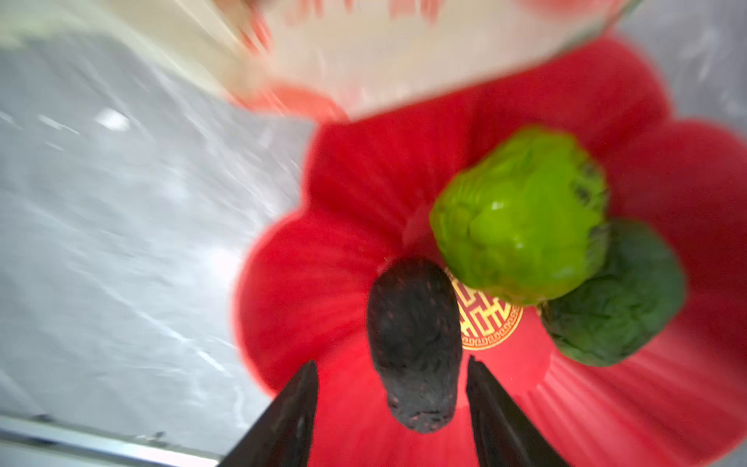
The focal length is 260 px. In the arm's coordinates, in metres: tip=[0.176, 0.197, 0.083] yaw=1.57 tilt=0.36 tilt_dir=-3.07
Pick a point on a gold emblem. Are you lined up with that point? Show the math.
Gold emblem: pixel (491, 318)
Spot straight below the gripper: (387, 348)
Error right in the picture ≈ 0.066 m
Error up in the picture ≈ -0.014 m (measured in the arm's xy plane; from this camera angle, the point appears above the landing spot)
Picture right, in the arm's axes = (cos(yaw), sin(yaw)) = (cos(1.57), sin(1.57)) = (0.001, 1.000)
Picture up, in the arm's axes = (-sin(yaw), cos(yaw)) = (-1.000, 0.001)
Move = error right · picture right + error up · picture up = 0.066 · (0.001, 1.000) + (-0.014) · (-1.000, 0.001) = (0.014, 0.066) m
Goal = tip + move = (0.176, 0.197) + (0.014, 0.066) = (0.190, 0.263) m
Length of the move = √(0.014² + 0.066²) = 0.067 m
Lined up (within 0.02 m)? 0.067 ≥ 0.02, so no
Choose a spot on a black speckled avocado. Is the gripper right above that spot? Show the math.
Black speckled avocado: pixel (413, 307)
Spot straight below the gripper: (387, 348)
Error right in the picture ≈ 0.011 m
Error up in the picture ≈ 0.015 m
Picture right, in the arm's axes = (cos(yaw), sin(yaw)) = (cos(1.57), sin(1.57)) = (0.001, 1.000)
Picture up, in the arm's axes = (-sin(yaw), cos(yaw)) = (-1.000, 0.001)
Move = error right · picture right + error up · picture up = 0.011 · (0.001, 1.000) + 0.015 · (-1.000, 0.001) = (-0.015, 0.011) m
Goal = tip + move = (0.176, 0.197) + (-0.015, 0.011) = (0.161, 0.208) m
Length of the move = √((-0.015)² + 0.011²) = 0.019 m
Lined up (within 0.02 m)? 0.019 < 0.02, so yes
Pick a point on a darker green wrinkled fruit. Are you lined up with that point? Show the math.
Darker green wrinkled fruit: pixel (605, 320)
Spot straight below the gripper: (387, 348)
Error right in the picture ≈ 0.098 m
Error up in the picture ≈ 0.007 m
Picture right, in the arm's axes = (cos(yaw), sin(yaw)) = (cos(1.57), sin(1.57)) = (0.001, 1.000)
Picture up, in the arm's axes = (-sin(yaw), cos(yaw)) = (-1.000, 0.001)
Move = error right · picture right + error up · picture up = 0.098 · (0.001, 1.000) + 0.007 · (-1.000, 0.001) = (-0.007, 0.098) m
Goal = tip + move = (0.176, 0.197) + (-0.007, 0.098) = (0.169, 0.295) m
Length of the move = √((-0.007)² + 0.098²) = 0.098 m
Lined up (within 0.02 m)? 0.098 ≥ 0.02, so no
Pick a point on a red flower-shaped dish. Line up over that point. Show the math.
Red flower-shaped dish: pixel (660, 409)
Spot straight below the gripper: (387, 348)
Error right in the picture ≈ 0.151 m
Error up in the picture ≈ -0.052 m
Picture right, in the arm's axes = (cos(yaw), sin(yaw)) = (cos(1.57), sin(1.57)) = (0.001, 1.000)
Picture up, in the arm's axes = (-sin(yaw), cos(yaw)) = (-1.000, 0.001)
Move = error right · picture right + error up · picture up = 0.151 · (0.001, 1.000) + (-0.052) · (-1.000, 0.001) = (0.052, 0.151) m
Goal = tip + move = (0.176, 0.197) + (0.052, 0.151) = (0.228, 0.348) m
Length of the move = √(0.052² + 0.151²) = 0.160 m
Lined up to begin with (within 0.02 m)? 0.160 ≥ 0.02, so no
